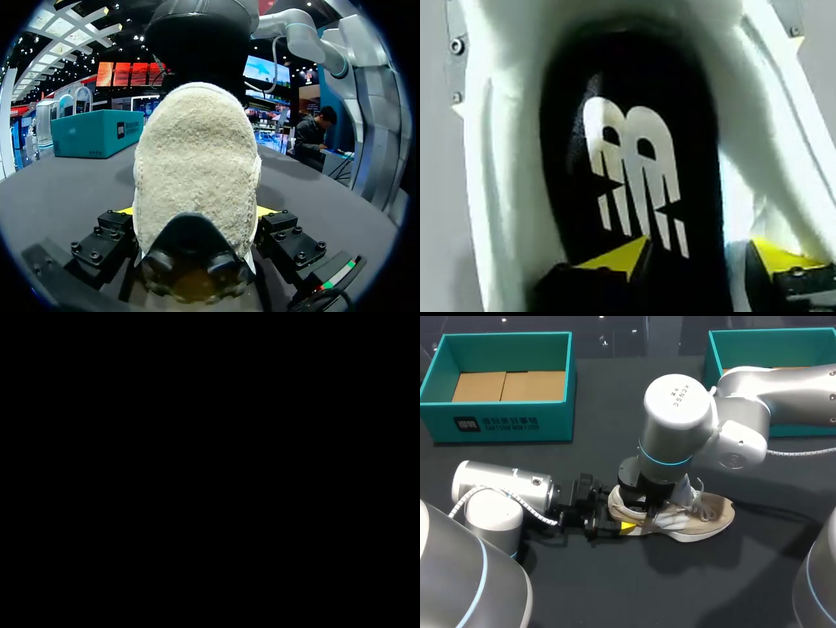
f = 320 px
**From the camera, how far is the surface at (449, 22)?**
about 94 millimeters

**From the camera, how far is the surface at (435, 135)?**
about 157 millimeters

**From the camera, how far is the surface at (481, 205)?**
about 72 millimeters

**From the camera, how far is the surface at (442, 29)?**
about 155 millimeters

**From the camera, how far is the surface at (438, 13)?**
about 155 millimeters

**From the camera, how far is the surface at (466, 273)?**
about 157 millimeters

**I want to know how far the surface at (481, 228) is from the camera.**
about 73 millimeters

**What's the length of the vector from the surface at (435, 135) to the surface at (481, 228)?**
about 114 millimeters

